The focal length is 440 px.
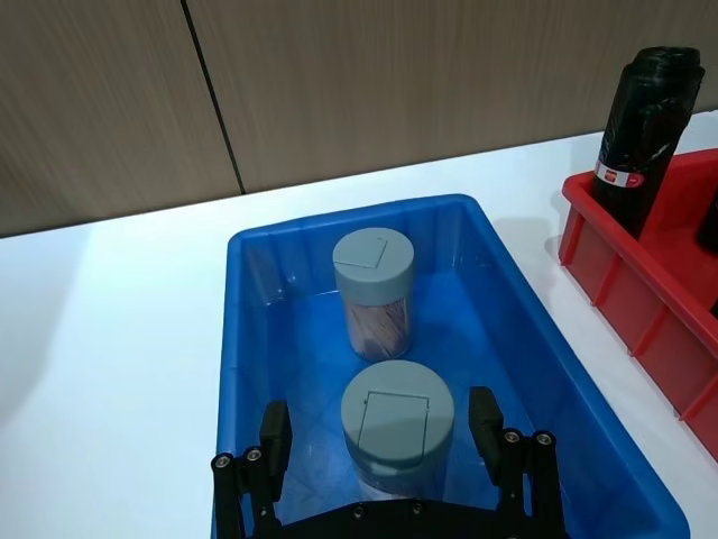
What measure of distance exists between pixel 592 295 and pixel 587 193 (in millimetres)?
78

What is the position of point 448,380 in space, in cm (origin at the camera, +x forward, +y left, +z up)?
(29.1, -5.7, -7.6)

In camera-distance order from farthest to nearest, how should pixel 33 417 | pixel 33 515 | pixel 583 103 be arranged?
pixel 583 103 → pixel 33 417 → pixel 33 515

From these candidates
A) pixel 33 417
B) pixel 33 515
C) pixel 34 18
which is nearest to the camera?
pixel 33 515

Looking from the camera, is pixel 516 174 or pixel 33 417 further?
pixel 516 174

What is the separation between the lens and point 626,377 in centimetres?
28.9

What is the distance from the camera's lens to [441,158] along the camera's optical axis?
513 millimetres

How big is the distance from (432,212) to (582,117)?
31.2 cm

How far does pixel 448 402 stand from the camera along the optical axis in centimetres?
18.7

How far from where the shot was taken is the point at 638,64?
254 millimetres

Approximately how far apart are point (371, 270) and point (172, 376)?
175mm

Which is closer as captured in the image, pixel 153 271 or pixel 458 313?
pixel 458 313

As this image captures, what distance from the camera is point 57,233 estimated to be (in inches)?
18.25

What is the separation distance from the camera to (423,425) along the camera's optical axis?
18.0cm

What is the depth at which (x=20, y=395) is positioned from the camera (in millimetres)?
316

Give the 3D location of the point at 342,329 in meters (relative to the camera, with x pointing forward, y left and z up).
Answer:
(0.328, 0.014, -0.049)

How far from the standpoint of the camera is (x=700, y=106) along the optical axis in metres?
0.536

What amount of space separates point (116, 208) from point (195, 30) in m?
0.207

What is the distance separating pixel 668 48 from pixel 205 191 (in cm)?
41.6

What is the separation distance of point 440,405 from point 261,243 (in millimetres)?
180

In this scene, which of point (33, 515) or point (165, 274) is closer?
point (33, 515)

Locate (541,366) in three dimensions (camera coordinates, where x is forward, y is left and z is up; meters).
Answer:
(0.238, -0.097, -0.055)

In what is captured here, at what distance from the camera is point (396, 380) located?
0.648ft
